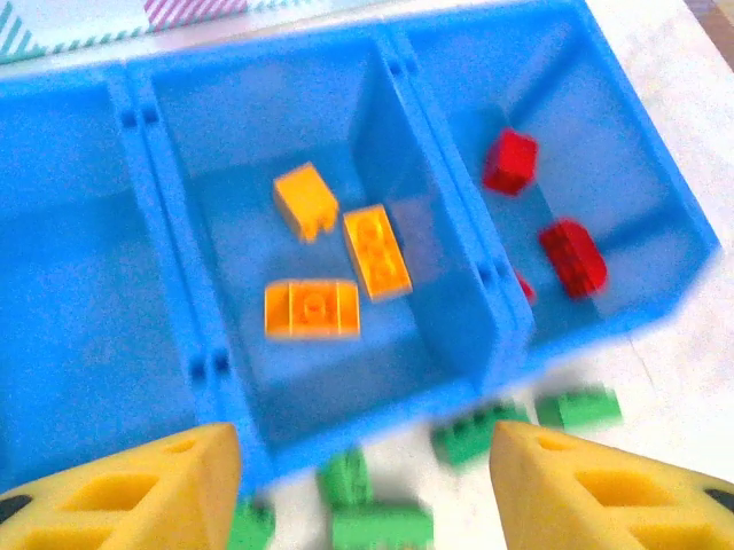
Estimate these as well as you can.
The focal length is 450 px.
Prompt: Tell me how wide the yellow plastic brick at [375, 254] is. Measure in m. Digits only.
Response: 0.034

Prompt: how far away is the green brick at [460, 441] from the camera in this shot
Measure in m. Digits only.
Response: 0.295

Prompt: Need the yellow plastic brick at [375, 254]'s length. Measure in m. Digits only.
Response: 0.068

